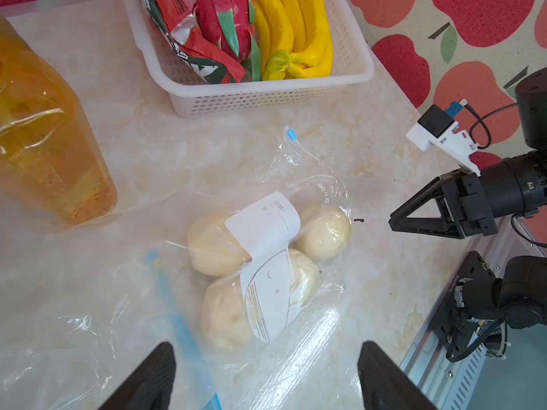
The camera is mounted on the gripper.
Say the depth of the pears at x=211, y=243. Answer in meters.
0.296 m
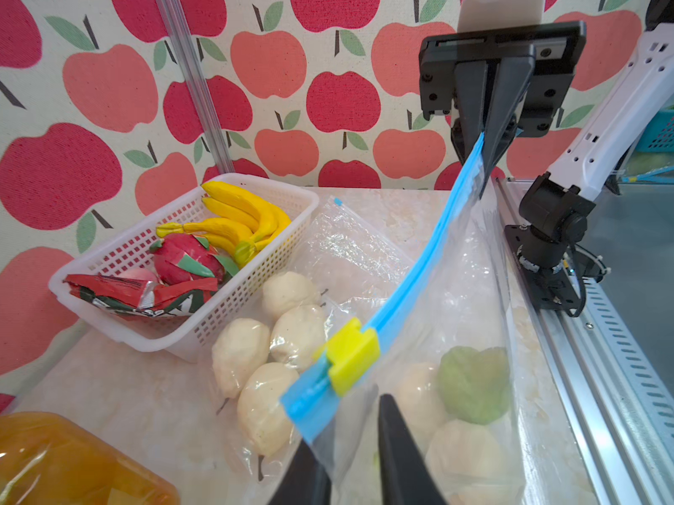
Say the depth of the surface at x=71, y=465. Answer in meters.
0.206 m
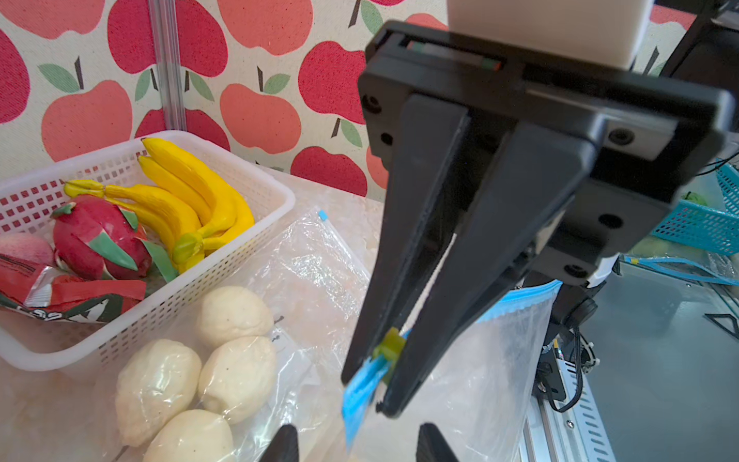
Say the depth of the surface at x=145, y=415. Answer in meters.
0.299 m
